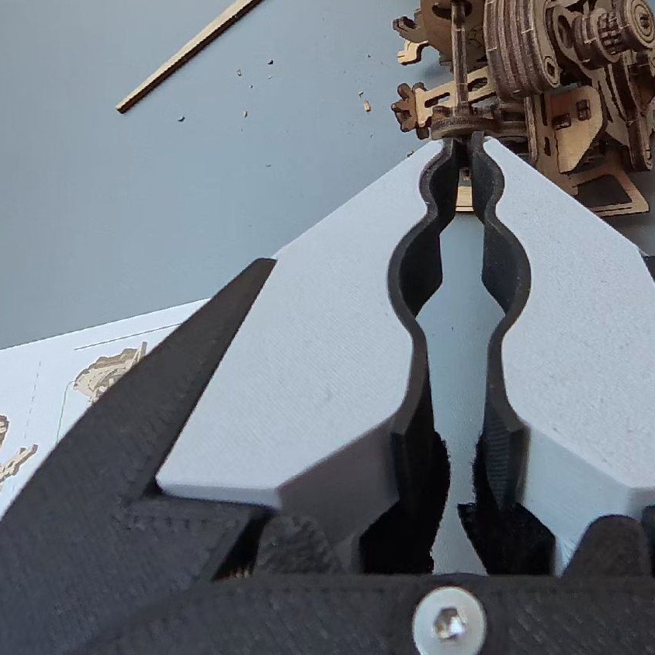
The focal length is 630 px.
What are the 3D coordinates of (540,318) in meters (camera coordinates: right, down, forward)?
(0.029, -0.001, 0.081)

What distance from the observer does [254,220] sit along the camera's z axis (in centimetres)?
21.0

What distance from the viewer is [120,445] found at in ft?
0.263

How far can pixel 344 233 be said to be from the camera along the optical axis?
0.332 feet

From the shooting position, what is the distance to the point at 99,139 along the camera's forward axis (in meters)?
0.254

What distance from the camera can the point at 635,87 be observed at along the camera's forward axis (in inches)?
5.36

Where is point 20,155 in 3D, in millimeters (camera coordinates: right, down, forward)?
(-116, -71, 268)

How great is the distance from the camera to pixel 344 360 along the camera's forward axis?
0.083m

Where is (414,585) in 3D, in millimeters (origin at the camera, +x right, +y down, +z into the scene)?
(8, 21, 59)

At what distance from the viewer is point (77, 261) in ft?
0.770

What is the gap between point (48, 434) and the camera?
21.3 centimetres

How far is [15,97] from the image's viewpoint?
11.22 inches
